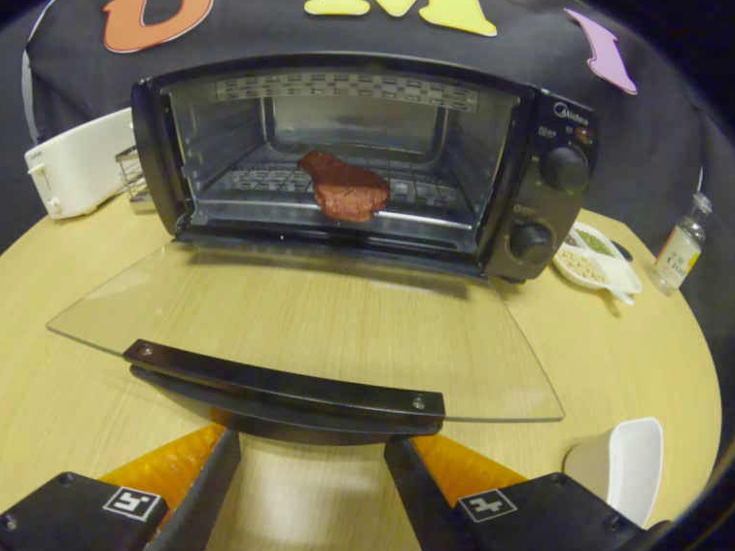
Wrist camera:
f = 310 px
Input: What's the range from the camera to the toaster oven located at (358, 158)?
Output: 390 mm
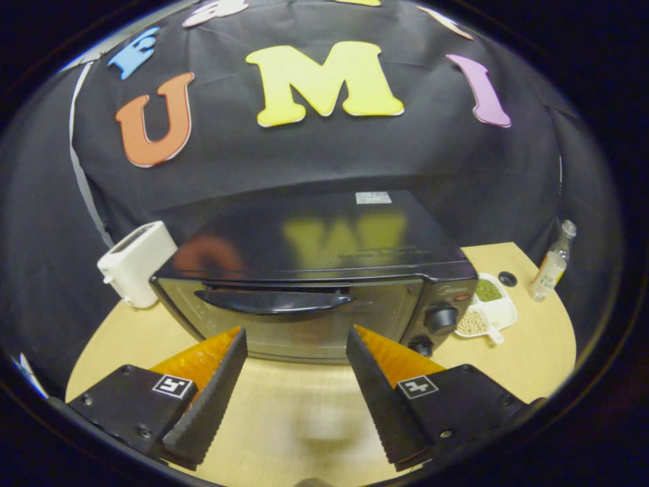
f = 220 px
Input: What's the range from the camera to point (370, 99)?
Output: 409 mm
